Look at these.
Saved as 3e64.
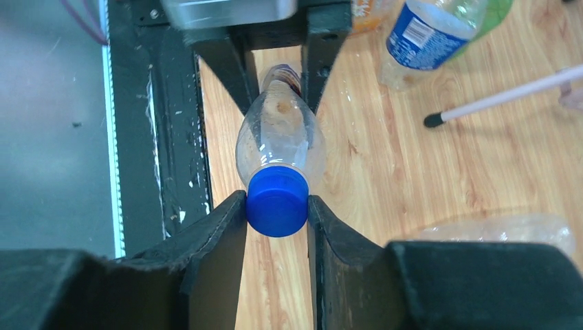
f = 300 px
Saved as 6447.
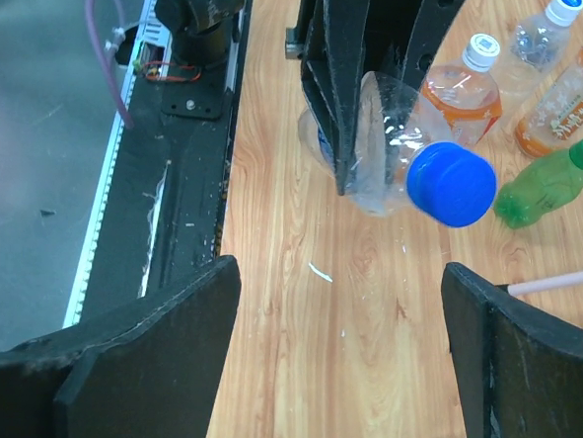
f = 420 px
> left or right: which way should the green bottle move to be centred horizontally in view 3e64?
Left
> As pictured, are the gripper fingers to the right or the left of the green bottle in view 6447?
Left
